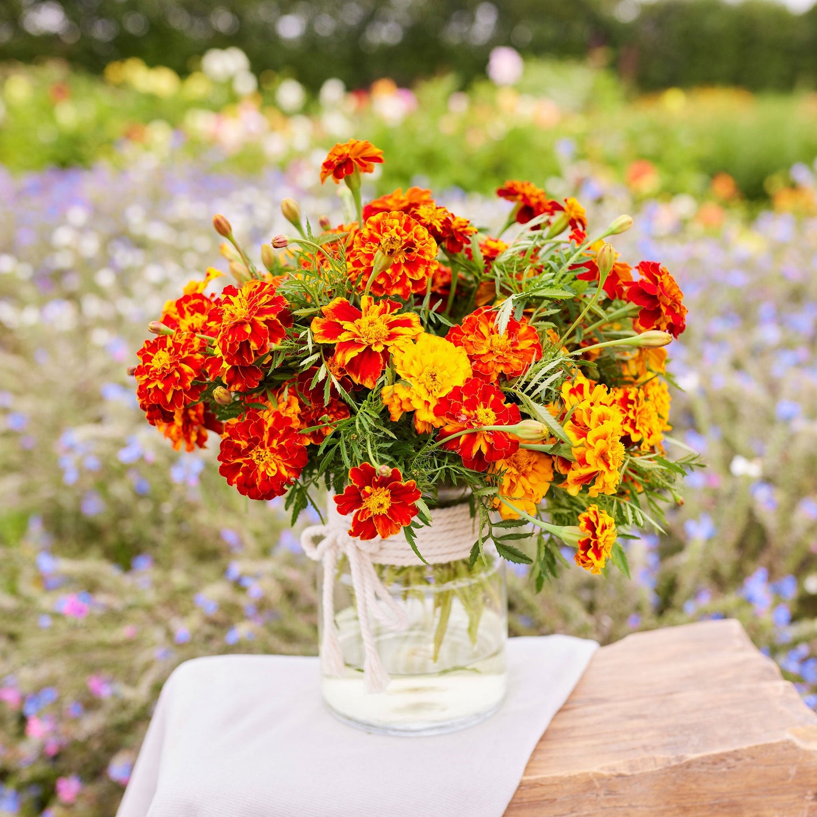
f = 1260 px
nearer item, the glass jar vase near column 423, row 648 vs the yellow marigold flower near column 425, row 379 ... the yellow marigold flower
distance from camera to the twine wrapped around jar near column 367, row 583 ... 76 centimetres
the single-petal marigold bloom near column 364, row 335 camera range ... 65 centimetres
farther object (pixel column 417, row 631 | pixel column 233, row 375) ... pixel column 417, row 631
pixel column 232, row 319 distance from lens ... 65 centimetres
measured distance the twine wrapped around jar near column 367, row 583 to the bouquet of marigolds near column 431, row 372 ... 17 centimetres
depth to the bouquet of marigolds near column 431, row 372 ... 65 centimetres
